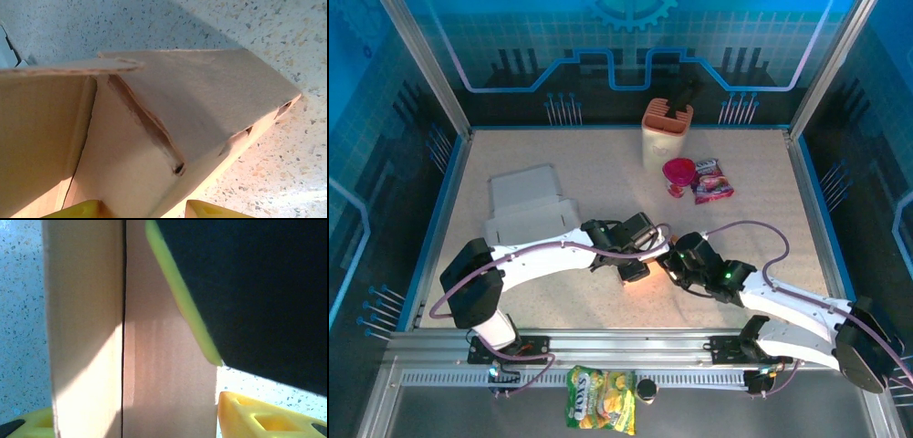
jaw tip to the box at <146, 160> distance (mm): 35
